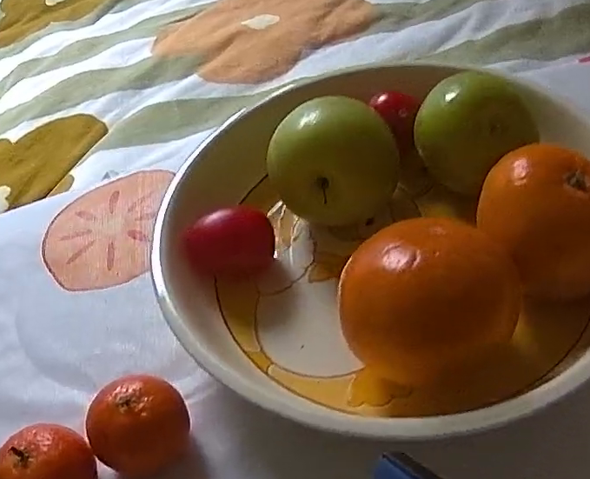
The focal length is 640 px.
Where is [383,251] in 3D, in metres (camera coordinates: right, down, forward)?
(0.029, 0.004, 0.210)

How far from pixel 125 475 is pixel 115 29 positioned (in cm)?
84.9

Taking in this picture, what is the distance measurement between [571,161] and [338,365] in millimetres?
115

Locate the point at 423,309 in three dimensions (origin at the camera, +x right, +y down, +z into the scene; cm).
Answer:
(4.0, 2.0, 19.5)

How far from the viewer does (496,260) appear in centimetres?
20.1

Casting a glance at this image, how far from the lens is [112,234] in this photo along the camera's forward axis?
1.049ft

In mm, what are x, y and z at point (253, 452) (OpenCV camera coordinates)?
(-14, 76, 223)

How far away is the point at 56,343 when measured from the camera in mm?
275

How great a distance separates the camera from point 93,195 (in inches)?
13.77

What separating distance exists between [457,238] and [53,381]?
177mm

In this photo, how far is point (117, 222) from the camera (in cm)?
32.6

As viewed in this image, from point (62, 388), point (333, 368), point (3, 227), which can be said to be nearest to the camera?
point (333, 368)

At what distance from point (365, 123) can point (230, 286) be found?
0.09 meters

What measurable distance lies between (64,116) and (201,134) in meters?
0.21

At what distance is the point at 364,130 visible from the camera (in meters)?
0.26

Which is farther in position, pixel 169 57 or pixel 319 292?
pixel 169 57

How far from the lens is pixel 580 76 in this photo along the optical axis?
34.8 cm

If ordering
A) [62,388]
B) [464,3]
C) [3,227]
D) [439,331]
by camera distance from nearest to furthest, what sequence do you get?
1. [439,331]
2. [62,388]
3. [3,227]
4. [464,3]

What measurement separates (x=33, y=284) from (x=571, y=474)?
0.847ft

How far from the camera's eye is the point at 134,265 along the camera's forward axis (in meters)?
0.30

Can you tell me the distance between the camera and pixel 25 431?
21.1 centimetres

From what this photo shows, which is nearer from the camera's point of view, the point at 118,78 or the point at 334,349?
the point at 334,349

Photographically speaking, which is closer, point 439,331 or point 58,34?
point 439,331
